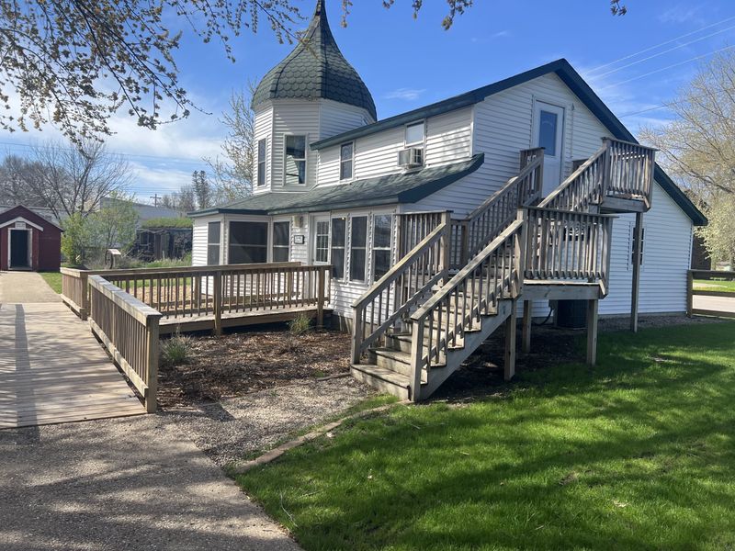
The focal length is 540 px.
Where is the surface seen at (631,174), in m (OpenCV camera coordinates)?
(5.18, -1.97, 10.68)

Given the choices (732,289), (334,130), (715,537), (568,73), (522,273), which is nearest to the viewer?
(715,537)

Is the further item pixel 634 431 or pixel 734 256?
pixel 734 256

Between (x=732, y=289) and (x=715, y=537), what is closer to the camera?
(x=715, y=537)

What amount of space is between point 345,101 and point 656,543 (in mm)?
15529

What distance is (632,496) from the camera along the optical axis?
3764mm

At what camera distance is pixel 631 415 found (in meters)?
5.60

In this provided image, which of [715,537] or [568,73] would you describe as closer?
[715,537]

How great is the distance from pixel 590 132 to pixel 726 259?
3984cm

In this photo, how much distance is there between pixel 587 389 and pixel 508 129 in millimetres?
6549

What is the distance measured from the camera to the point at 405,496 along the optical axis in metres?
3.78

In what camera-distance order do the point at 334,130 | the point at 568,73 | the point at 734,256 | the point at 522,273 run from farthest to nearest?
the point at 734,256, the point at 334,130, the point at 568,73, the point at 522,273

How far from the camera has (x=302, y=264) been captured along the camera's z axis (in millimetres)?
13219

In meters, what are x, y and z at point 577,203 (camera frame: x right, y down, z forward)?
(3.62, -1.24, 9.41)

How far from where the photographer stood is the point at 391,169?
12.9 meters

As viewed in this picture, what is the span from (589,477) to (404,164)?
9167 millimetres

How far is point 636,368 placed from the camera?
7691mm

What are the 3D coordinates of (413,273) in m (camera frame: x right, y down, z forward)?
(0.75, -0.04, 8.81)

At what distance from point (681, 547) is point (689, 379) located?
4607mm

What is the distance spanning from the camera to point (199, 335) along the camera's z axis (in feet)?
34.7

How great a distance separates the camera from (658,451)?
464 cm

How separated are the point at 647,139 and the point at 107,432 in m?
40.5

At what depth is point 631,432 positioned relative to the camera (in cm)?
507
